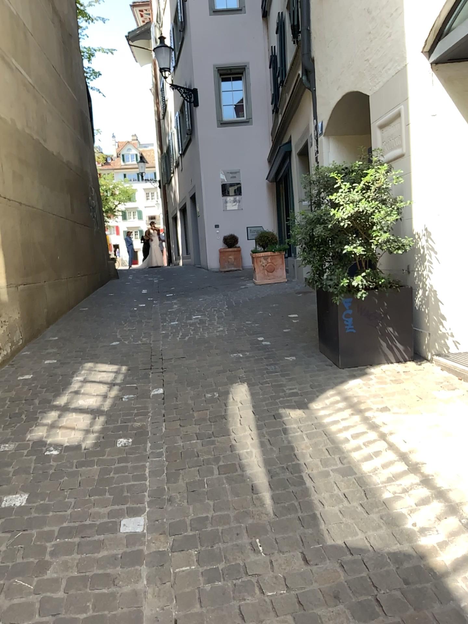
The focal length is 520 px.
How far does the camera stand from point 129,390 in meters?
4.04

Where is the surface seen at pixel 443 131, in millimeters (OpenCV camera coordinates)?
(1572, -1345, 3941)

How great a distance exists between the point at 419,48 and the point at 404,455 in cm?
307

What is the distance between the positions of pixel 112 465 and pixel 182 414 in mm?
755

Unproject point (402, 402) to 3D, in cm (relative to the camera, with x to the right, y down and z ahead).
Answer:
(107, 59, 334)

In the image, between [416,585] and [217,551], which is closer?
[416,585]

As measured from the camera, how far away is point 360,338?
162 inches

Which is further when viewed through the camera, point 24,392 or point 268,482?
point 24,392

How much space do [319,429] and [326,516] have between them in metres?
0.85

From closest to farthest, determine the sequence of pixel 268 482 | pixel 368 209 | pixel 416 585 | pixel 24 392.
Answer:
pixel 416 585 → pixel 268 482 → pixel 368 209 → pixel 24 392

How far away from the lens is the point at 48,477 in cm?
274

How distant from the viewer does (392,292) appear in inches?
162

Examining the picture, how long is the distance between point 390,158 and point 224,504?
3.37 m

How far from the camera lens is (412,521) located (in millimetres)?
2182

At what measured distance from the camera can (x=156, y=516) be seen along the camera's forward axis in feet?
7.83

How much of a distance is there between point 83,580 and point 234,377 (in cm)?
230

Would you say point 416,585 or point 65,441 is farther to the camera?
point 65,441

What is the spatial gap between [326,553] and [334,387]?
1.77 m

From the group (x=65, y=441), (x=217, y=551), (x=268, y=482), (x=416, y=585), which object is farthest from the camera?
(x=65, y=441)

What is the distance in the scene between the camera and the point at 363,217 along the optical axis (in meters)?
3.86

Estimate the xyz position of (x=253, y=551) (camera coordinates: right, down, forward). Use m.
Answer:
(0.08, 0.97, 2.12)

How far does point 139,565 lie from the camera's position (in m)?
2.08

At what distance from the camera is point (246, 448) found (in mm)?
2953
